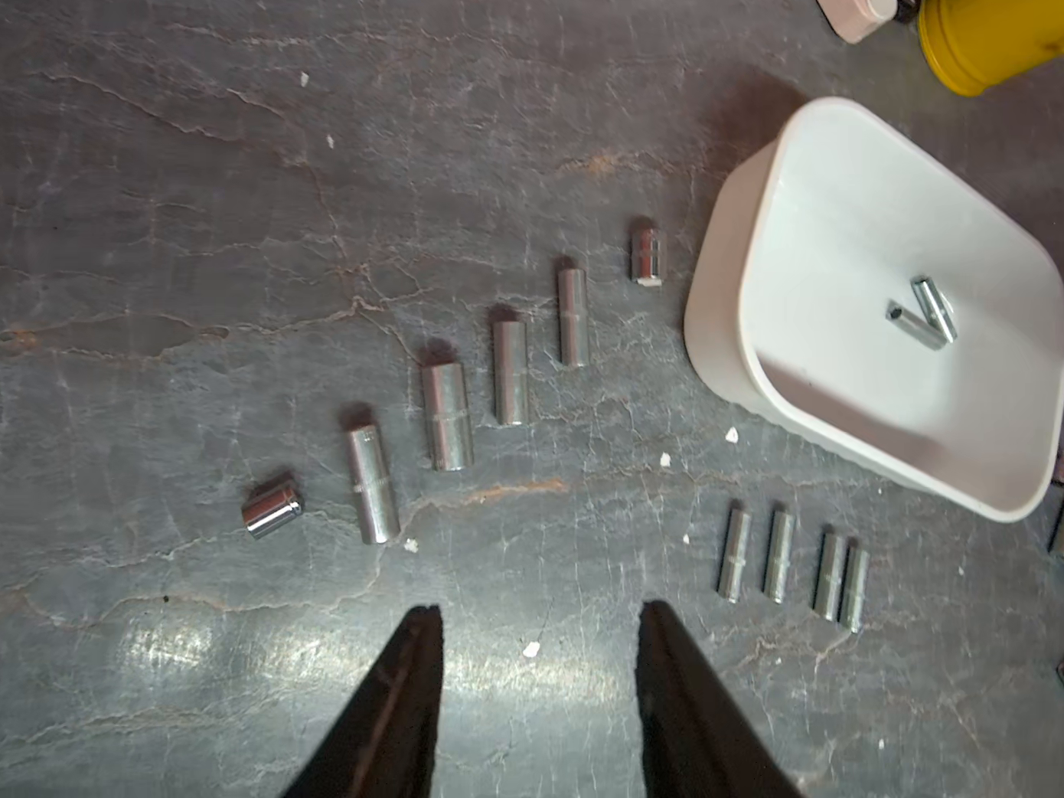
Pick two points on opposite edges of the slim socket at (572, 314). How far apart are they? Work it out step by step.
Real size ≈ 4.8 cm
Opposite edges: (571, 268), (575, 366)
Size in pixels = √((575 − 571)² + (366 − 268)²) = 98 px
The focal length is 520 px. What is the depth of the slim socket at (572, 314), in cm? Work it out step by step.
Depth = focal length × real size / size in pixels = 520 × 4.8 / 98 = 25.5 cm
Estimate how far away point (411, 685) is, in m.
0.075
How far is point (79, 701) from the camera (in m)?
0.197
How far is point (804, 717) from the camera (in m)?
0.311
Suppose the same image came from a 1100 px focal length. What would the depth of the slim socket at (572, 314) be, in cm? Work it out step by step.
Depth = focal length × real size / size in pixels = 1100 × 4.8 / 98 = 53.9 cm
